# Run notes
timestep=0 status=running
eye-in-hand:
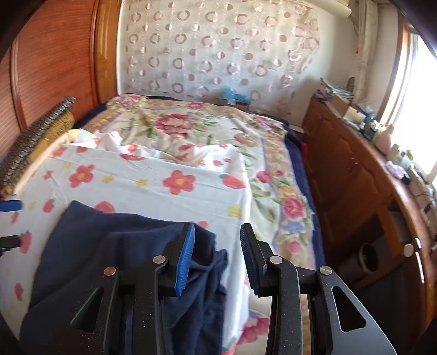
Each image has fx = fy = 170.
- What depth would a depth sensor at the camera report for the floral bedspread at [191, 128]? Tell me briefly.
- I'd estimate 37.1 inches.
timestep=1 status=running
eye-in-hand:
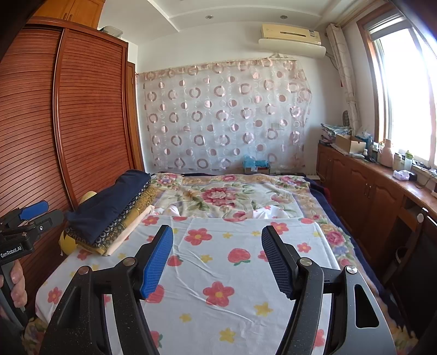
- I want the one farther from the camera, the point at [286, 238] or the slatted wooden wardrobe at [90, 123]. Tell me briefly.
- Looks like the slatted wooden wardrobe at [90, 123].
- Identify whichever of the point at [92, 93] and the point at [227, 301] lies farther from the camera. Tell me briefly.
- The point at [92, 93], by depth.
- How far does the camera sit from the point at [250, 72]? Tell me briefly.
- Maybe 66.3 inches.
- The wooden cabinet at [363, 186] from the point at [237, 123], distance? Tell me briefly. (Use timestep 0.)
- My estimate is 37.2 inches.
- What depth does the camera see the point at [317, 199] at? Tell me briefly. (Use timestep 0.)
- 51.3 inches or so.
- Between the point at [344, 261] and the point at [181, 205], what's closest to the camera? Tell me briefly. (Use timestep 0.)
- I'd say the point at [181, 205].
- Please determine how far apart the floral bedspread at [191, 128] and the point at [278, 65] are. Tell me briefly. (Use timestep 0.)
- Roughly 50.2 inches.
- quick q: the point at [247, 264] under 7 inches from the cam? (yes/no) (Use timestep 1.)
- no
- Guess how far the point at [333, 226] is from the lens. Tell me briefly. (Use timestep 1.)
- 27.7 inches from the camera.
